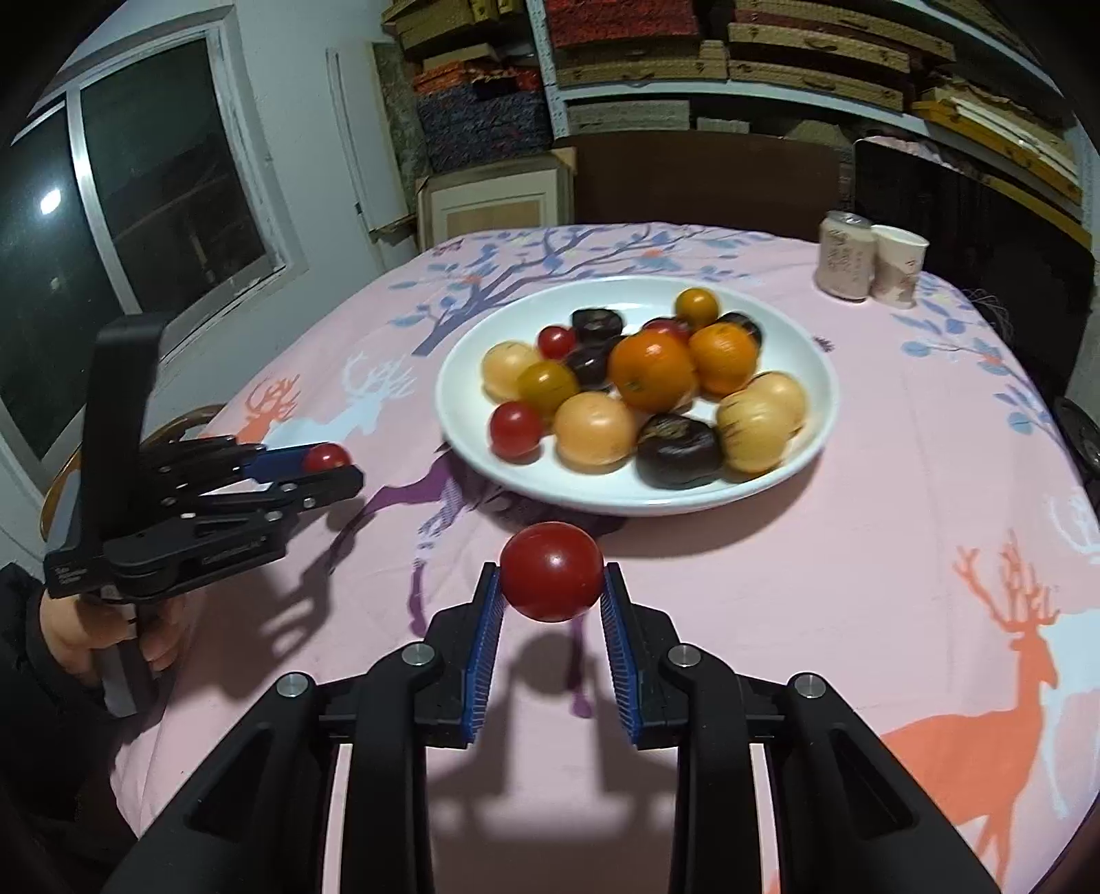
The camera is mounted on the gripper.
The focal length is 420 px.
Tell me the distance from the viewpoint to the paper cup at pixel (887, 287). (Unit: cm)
~32.5 cm
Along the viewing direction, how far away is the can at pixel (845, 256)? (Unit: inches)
~12.6 in
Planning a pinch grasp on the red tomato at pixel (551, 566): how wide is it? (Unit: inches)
~1.1 in
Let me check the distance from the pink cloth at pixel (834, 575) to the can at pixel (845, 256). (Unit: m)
~0.354 m
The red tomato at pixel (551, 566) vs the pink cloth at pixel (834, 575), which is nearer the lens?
the red tomato
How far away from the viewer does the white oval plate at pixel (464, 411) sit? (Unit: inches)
~10.2 in
